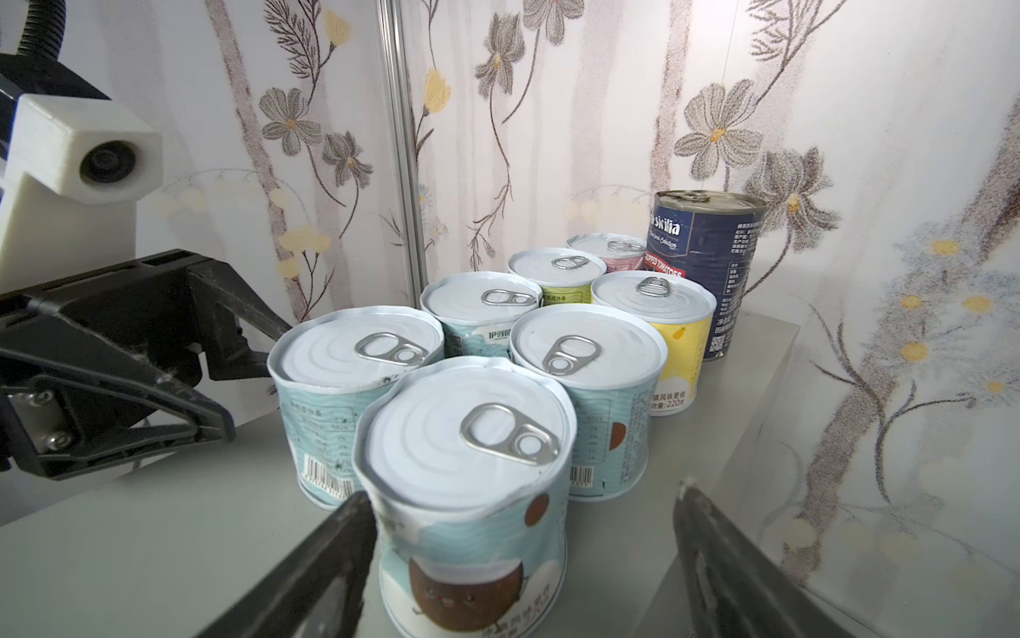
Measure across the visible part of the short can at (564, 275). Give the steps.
Actual size ≈ 5.8 cm
Endpoints: (526, 278), (604, 273)
Size in the image = √((604 − 526)² + (278 − 273)²) = 78 px
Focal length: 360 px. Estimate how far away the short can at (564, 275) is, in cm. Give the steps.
Distance from the camera = focal length × actual size / size in the image = 360 × 5.8 / 78 = 26.8 cm
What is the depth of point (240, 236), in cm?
61.2
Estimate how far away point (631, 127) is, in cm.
48.7
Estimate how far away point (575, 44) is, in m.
0.501
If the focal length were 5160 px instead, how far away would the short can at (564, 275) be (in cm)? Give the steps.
Distance from the camera = focal length × actual size / size in the image = 5160 × 5.8 / 78 = 383.7 cm
